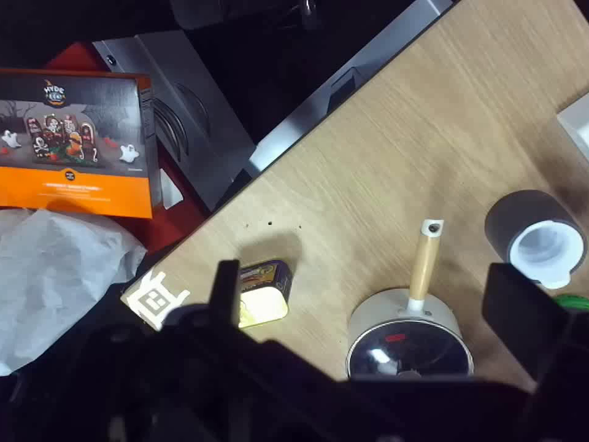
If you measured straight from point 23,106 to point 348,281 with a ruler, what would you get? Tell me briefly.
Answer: The straight-line distance between point 23,106 and point 348,281 is 64.8 cm.
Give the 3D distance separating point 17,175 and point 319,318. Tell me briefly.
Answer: The Euclidean distance from point 17,175 to point 319,318 measures 63.7 cm.
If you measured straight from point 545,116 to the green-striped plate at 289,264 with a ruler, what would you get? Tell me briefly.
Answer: I can't find the green-striped plate in this picture.
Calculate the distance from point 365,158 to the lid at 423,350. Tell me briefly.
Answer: From point 365,158 to the lid at 423,350 it is 26.7 cm.
